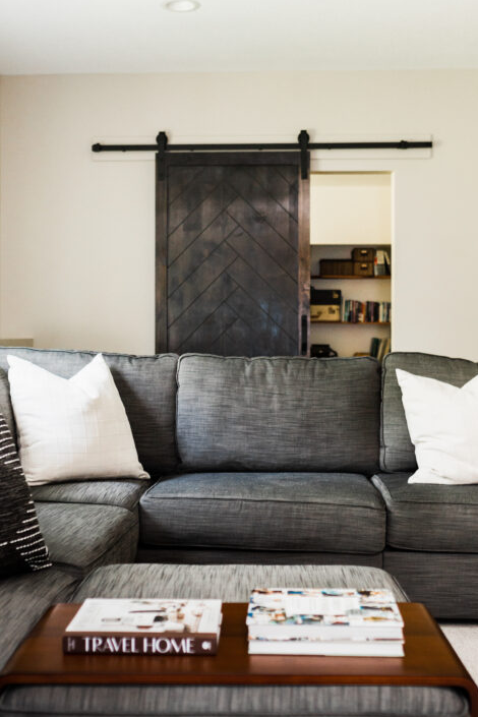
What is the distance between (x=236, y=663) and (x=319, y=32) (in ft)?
13.1

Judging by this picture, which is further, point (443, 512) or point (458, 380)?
point (458, 380)

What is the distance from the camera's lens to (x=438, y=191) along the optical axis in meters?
5.06

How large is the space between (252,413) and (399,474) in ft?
2.04

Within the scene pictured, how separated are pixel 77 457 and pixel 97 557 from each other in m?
0.80

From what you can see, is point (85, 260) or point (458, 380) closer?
point (458, 380)

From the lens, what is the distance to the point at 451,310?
508 centimetres

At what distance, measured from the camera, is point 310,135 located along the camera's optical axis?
509cm

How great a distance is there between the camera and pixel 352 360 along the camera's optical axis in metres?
3.29

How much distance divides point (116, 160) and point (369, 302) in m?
3.17

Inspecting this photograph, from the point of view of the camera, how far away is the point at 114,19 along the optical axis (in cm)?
422

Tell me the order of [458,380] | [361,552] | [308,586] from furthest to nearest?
[458,380] > [361,552] > [308,586]

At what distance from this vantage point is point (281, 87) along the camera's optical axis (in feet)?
16.6

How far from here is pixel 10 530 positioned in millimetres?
1657

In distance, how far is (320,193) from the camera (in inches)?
297

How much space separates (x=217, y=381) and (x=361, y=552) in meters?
0.94

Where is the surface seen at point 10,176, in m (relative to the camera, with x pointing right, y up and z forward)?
(-1.54, 1.23, 5.13)

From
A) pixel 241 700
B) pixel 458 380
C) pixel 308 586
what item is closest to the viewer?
pixel 241 700

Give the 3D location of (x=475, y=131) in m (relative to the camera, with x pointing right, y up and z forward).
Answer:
(1.54, 1.48, 5.05)

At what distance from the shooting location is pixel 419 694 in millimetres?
1254

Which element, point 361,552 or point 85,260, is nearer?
point 361,552

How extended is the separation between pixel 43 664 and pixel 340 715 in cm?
49

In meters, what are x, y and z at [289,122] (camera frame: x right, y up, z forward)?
(0.33, 1.56, 5.08)
